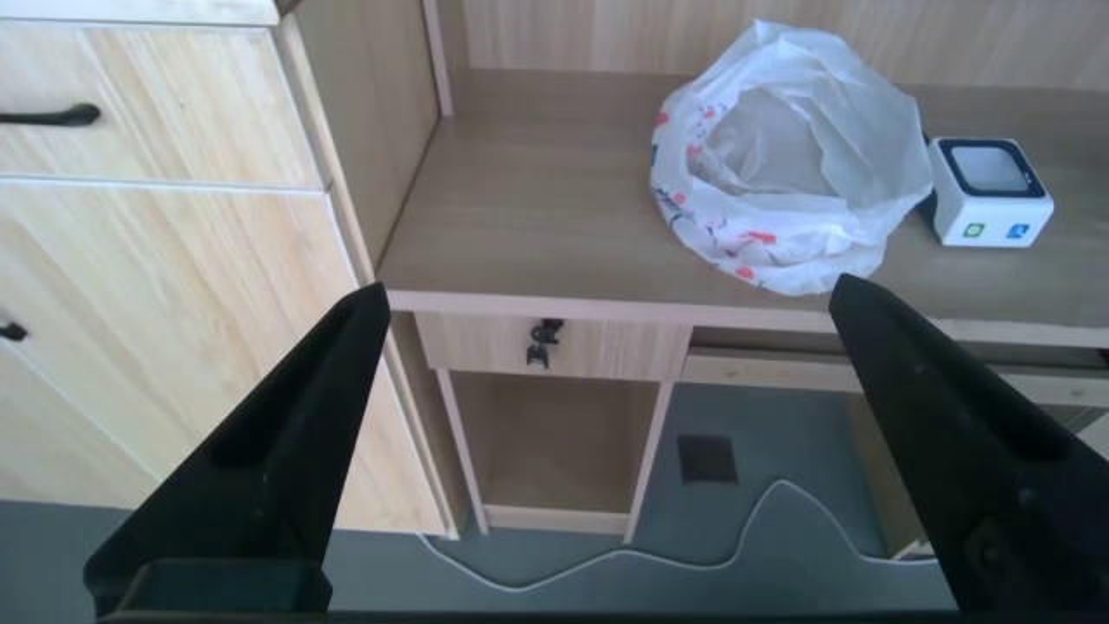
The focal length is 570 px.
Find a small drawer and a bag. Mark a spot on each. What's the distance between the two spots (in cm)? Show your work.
Small drawer: at (607, 349), depth ≈ 61.5 cm
Bag: at (791, 170), depth ≈ 66.8 cm
Gap across the image ≈ 30.6 cm
Depth gap = 66.8 - 61.5 = 5.3 cm
Total distance = √(gap across the image² + depth gap²) = √(30.6² + 5.3²) = 31.1 cm
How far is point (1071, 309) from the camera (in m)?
0.553
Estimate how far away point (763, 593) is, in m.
1.014
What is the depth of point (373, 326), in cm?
12.3
